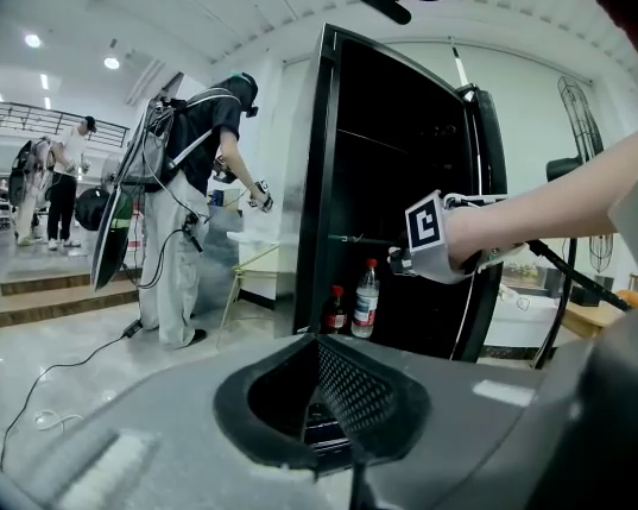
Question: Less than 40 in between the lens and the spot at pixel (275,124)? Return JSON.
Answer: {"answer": false}

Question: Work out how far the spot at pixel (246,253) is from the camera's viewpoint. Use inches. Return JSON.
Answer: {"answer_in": 32}

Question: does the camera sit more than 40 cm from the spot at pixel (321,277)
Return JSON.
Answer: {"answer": false}

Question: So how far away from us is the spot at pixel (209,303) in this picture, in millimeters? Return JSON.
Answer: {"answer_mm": 1241}

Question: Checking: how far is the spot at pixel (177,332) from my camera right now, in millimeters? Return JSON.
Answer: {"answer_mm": 750}

